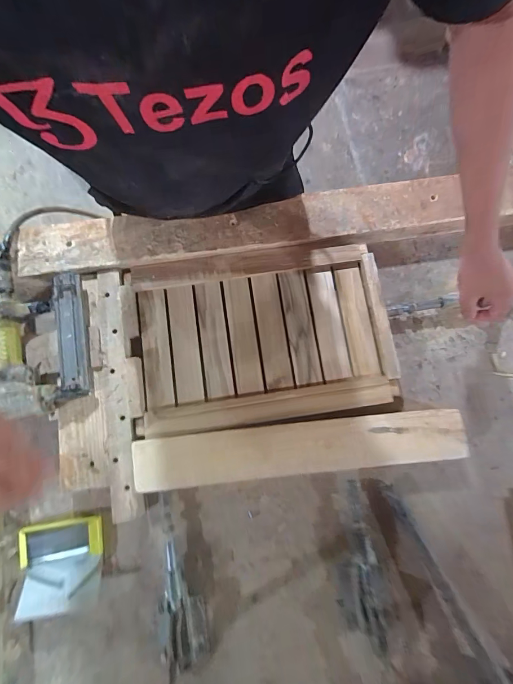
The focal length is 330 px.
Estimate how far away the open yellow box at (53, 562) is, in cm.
51.3
